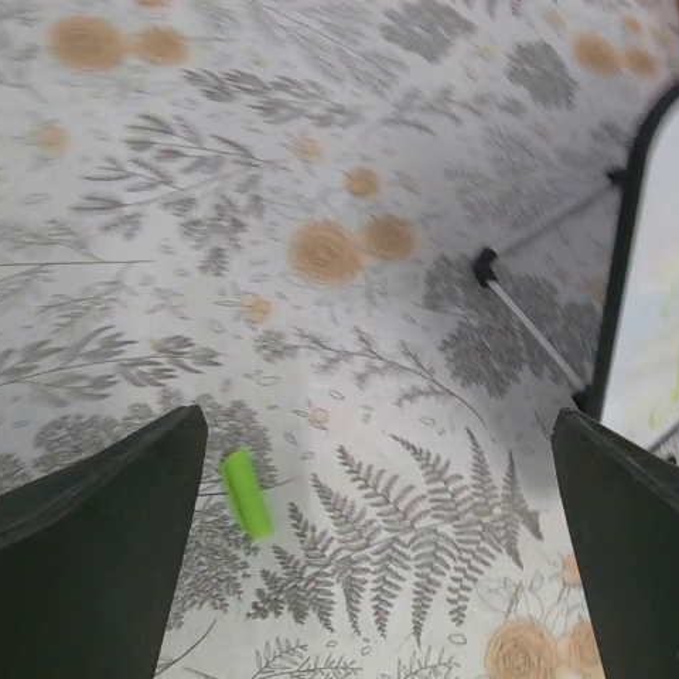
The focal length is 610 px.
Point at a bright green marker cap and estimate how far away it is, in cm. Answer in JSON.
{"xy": [239, 477], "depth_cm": 28.3}
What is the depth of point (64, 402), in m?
0.28
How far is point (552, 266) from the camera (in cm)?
38.7
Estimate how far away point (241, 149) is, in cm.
35.0
